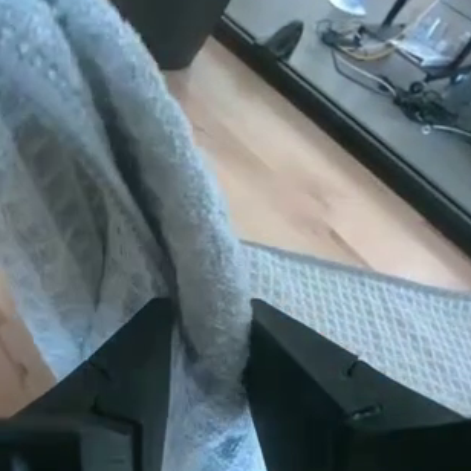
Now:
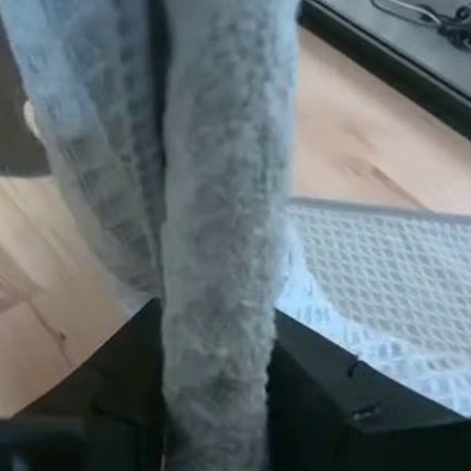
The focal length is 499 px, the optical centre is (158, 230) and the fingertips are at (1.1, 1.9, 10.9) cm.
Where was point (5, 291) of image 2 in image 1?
out of view
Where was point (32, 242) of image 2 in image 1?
[0, 273]
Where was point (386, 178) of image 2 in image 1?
[342, 241]
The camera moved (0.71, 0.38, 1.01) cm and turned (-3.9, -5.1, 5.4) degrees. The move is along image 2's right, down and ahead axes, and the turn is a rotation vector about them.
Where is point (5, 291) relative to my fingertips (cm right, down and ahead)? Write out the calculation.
Same point in image 1: out of view, so can't triangulate
Depth ≈ 21.6 cm
Right of the camera = (x - centre x) · depth / focal length = (5 - 158) · 21.6 / 499 = -6.6 cm
Down from the camera = (y - centre y) · depth / focal length = (291 - 230) · 21.6 / 499 = 2.6 cm
Offset = (right, down, depth) - fingertips = (-6.6, 2.6, 21.6) - (1.1, 1.9, 10.9) = (-7.7, 0.7, 10.7) cm
Between the fingers? no
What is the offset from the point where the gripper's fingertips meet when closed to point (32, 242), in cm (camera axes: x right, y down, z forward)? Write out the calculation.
Same point in image 1: (0, 273)
Lens distortion: small
Without the rotation = (0, 273) rotated by (3.9, 5.1, -5.4) degrees = (51, 251)
Disparity in x = 51 - 32 = 19 px
Pixels from centre = 51 - 158 = -107 px
Depth = (focal length · move right - pixels from centre · move ahead) / disparity = (499 · 0.71 - (-107) · 1.01) / 19 = (354.29 - (-108.07)) / 19 = 462.36 / 19 = 24.3 cm
Right of the camera = (x - centre x) · depth / focal length = (32 - 158) · 24.3 / 499 = -6.1 cm
Down from the camera = (y - centre y) · depth / focal length = (242 - 230) · 24.3 / 499 = 0.6 cm
Offset = (right, down, depth) - fingertips = (-6.1, 0.6, 24.3) - (1.1, 1.9, 10.9) = (-7.2, -1.3, 13.4) cm
Between the fingers? no
